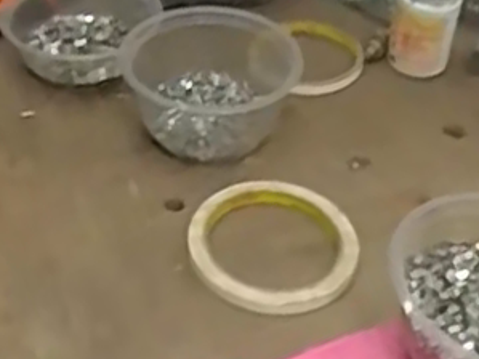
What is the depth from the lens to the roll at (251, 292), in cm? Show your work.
Edge pixels: (187, 247), (359, 247)
Real size across the line of sight ~ 10.1 cm
Apparent size = 359 - 187 = 172 px
Focal length ~ 940 px
Distance = focal length * real size / apparent size = 940 * 10.1 / 172 = 55.2 cm
